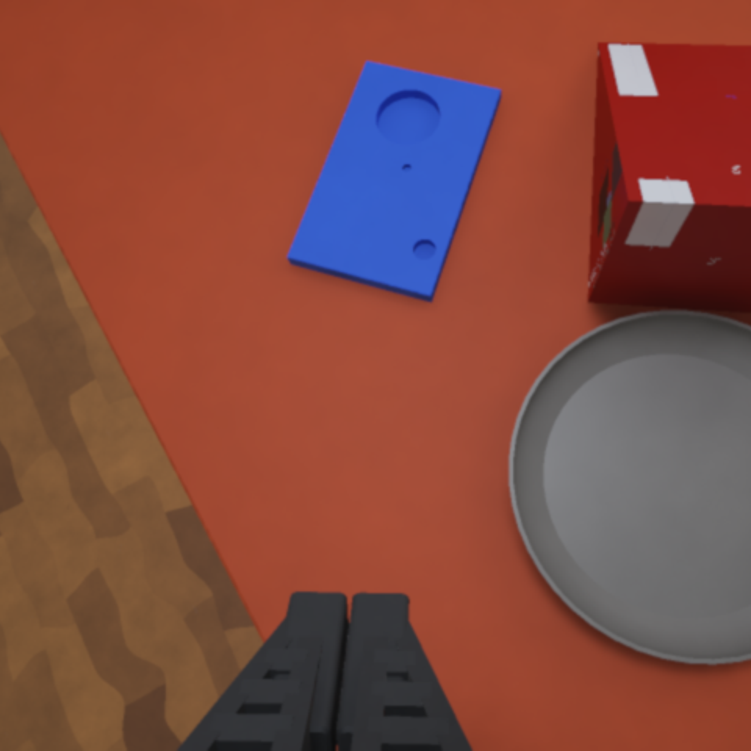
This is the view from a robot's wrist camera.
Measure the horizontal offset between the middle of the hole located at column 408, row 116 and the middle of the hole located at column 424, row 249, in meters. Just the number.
0.081

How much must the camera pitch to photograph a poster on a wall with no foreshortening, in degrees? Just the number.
72

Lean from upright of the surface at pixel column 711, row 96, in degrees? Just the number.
58

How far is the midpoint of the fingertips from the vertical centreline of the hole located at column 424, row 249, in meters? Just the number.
0.170

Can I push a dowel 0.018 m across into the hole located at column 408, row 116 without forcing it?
Yes

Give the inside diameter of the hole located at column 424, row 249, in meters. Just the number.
0.012

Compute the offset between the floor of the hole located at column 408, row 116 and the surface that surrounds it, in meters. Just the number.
0.007

